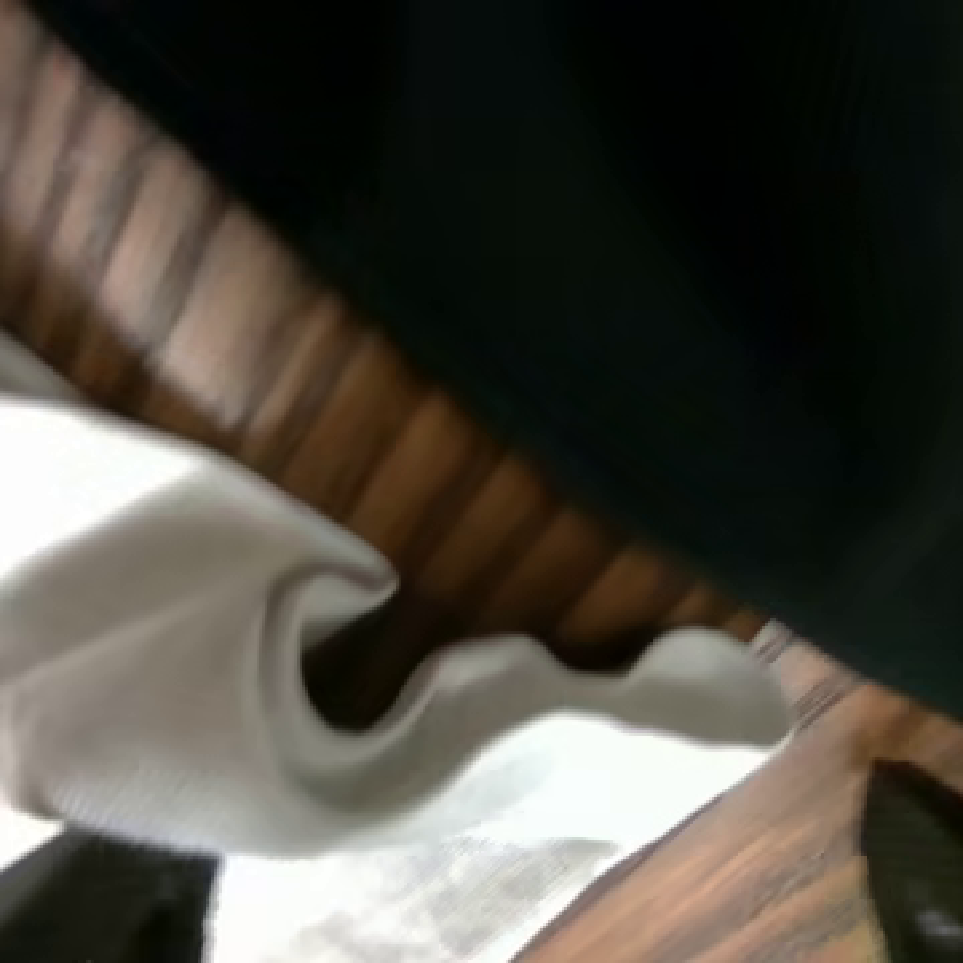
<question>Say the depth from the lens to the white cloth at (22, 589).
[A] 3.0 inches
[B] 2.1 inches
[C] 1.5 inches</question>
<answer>[A]</answer>
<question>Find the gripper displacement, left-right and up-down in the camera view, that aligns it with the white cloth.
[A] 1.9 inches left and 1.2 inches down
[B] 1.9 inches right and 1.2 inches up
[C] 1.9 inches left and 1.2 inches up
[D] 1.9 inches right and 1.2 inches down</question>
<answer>[C]</answer>
